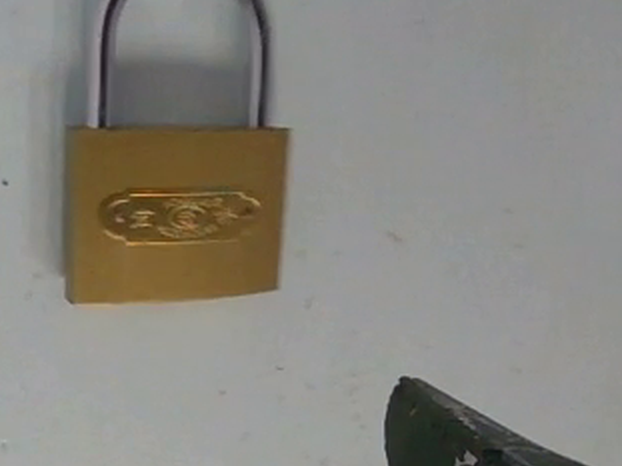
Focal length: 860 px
Which one is more distant from the lens: the spot at pixel [521, 337] or the spot at pixel [51, 423]? -> spot at pixel [521, 337]
Which one is more distant from the lens: the spot at pixel [31, 365] or the spot at pixel [387, 71]? -> spot at pixel [387, 71]
Which one is more distant from the lens: the spot at pixel [557, 429] or the spot at pixel [213, 193]? -> spot at pixel [557, 429]
